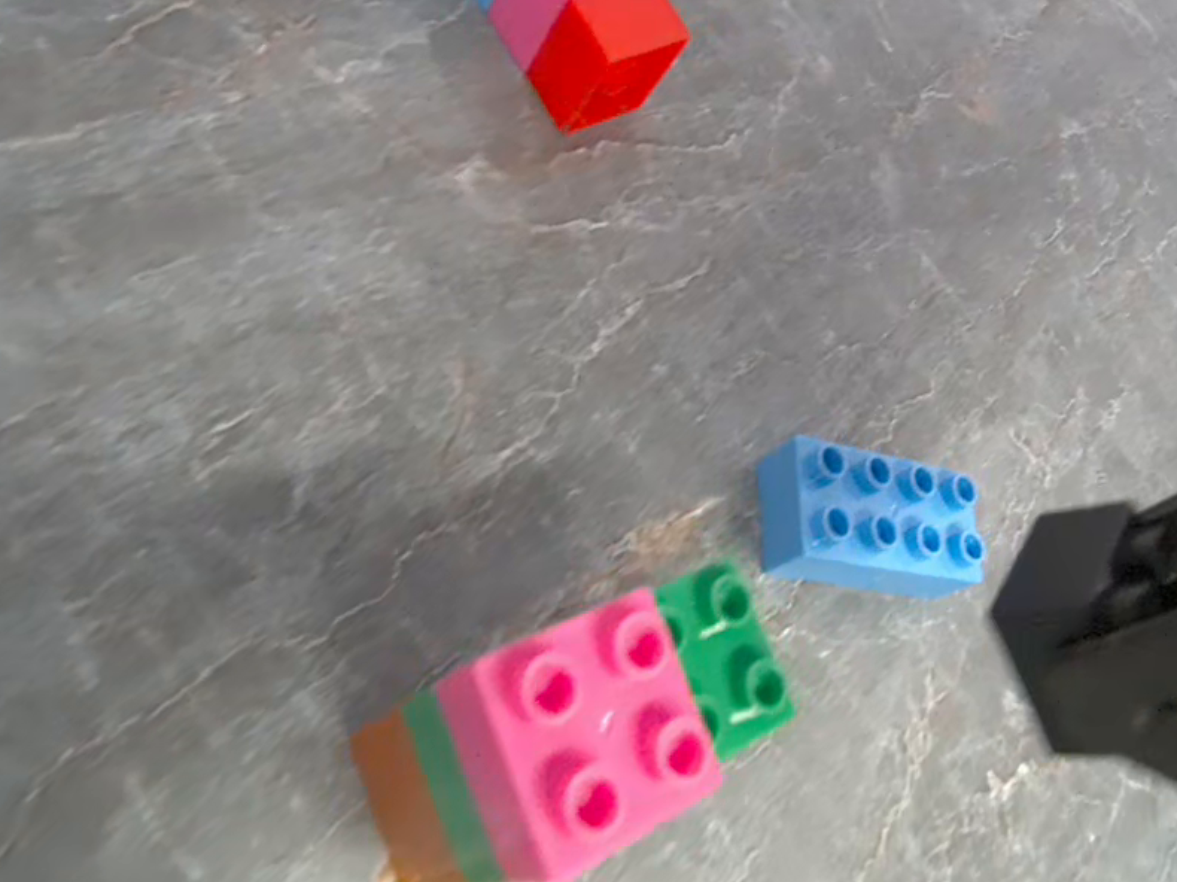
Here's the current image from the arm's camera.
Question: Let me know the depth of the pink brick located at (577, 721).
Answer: Its depth is about 0.148 m.

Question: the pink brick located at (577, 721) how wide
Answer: About 0.035 m, judging by the image.

